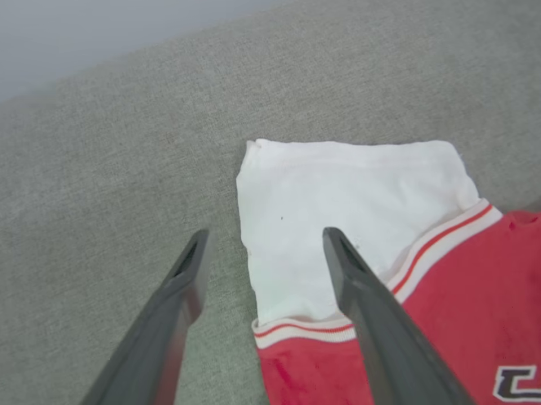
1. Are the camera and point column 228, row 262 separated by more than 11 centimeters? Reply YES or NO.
YES
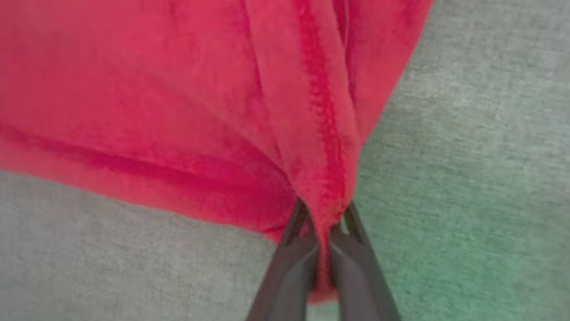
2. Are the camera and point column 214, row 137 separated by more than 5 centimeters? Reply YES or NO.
YES
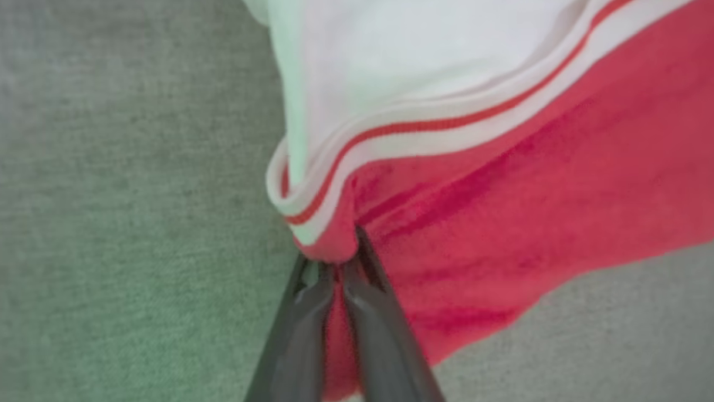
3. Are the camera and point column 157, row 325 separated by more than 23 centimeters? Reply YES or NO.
NO
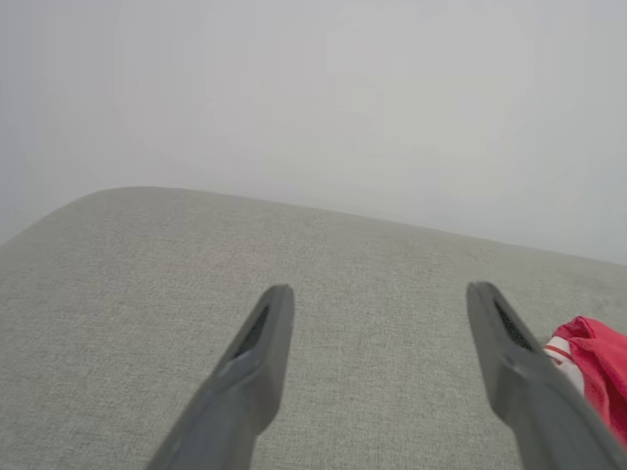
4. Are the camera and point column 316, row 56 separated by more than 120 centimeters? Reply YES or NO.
NO
